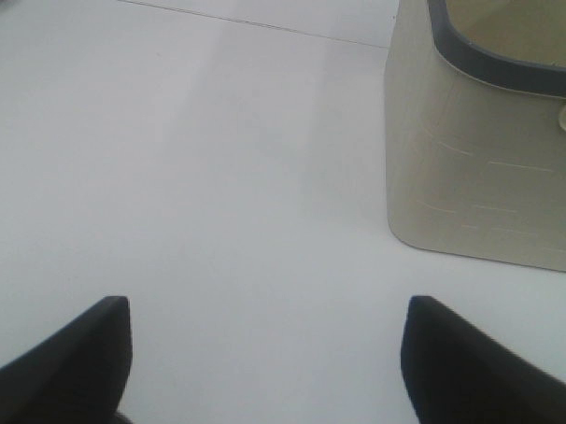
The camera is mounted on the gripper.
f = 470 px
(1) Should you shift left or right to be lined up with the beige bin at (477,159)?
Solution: Looks like right.
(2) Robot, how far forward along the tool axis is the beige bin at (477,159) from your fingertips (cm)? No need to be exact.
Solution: Roughly 24 cm.
